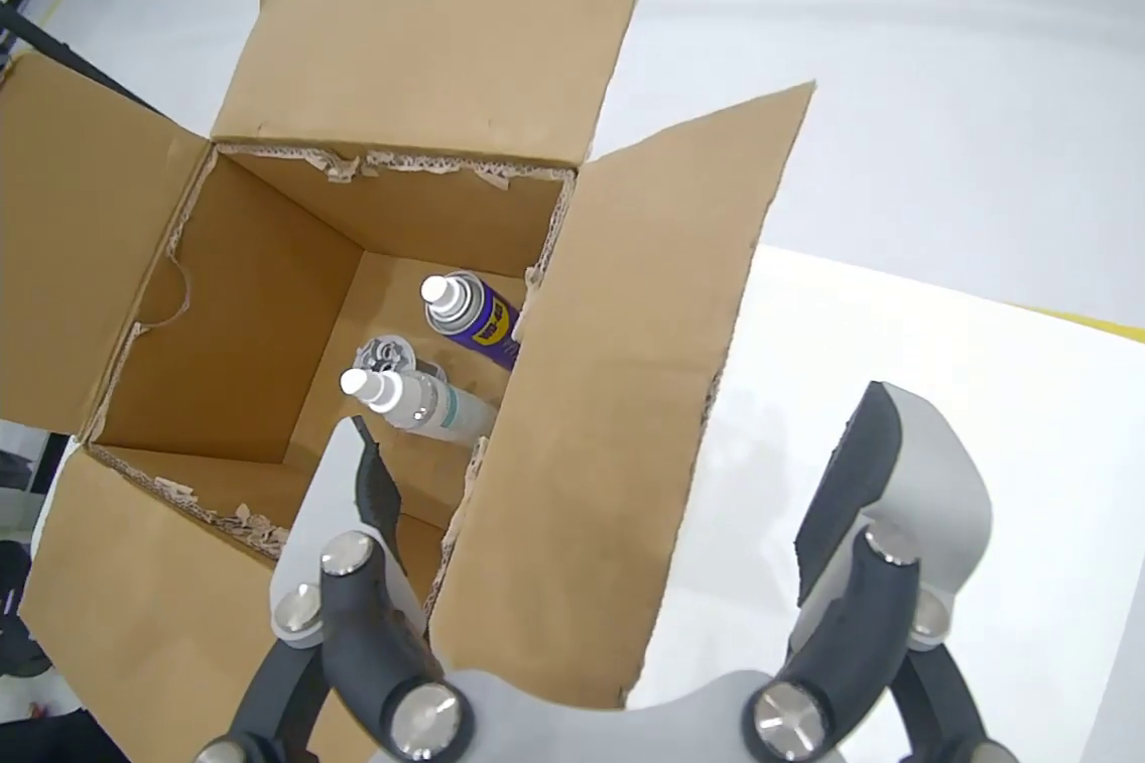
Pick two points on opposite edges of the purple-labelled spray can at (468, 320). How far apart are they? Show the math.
Actual span: about 4.2 cm
Opposite edges: (457, 343), (488, 285)
Span in pixels = sqrt((488 - 457)^2 + (343 - 285)^2) = 66 px
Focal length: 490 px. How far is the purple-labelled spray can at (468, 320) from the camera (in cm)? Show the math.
Distance = focal length * actual span / span in pixels = 490 * 4.2 / 66 = 31.2 cm
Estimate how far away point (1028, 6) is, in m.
0.961
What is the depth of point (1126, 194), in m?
0.830
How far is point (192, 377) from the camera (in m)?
0.358
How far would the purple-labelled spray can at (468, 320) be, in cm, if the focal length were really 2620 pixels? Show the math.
Distance = focal length * actual span / span in pixels = 2620 * 4.2 / 66 = 166.7 cm
